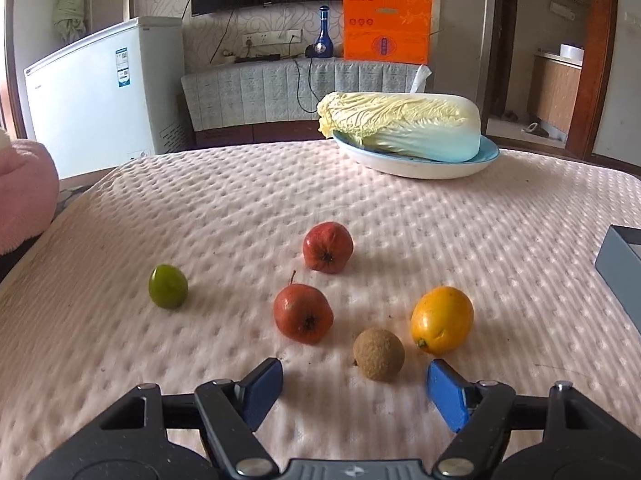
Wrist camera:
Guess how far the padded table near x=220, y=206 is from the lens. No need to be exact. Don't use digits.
Thirty centimetres
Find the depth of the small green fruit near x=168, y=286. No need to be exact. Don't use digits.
Nineteen centimetres
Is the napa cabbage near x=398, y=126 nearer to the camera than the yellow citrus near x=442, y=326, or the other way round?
The yellow citrus
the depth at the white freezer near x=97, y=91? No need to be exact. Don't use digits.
One hundred seven centimetres
